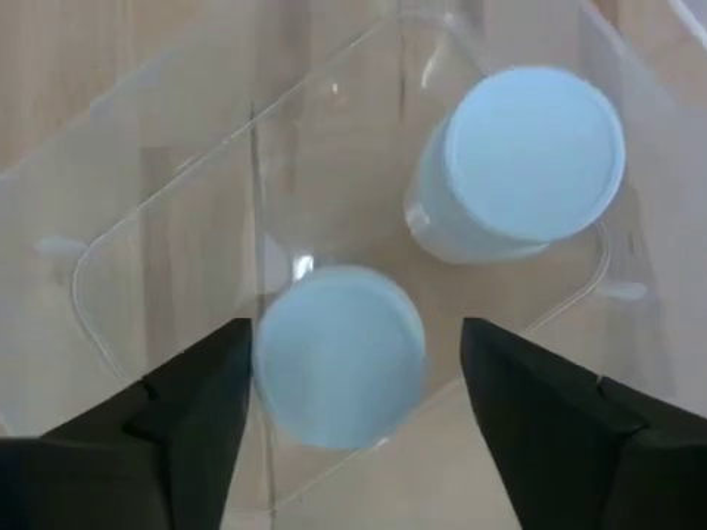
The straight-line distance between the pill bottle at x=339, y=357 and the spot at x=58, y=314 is thirteen centimetres.
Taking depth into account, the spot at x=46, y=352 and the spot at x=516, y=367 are eighteen centimetres apart.
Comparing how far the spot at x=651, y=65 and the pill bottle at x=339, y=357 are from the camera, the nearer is the pill bottle at x=339, y=357.
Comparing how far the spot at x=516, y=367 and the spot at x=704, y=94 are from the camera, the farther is the spot at x=704, y=94.
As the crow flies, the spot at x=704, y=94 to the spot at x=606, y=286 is seven centimetres.
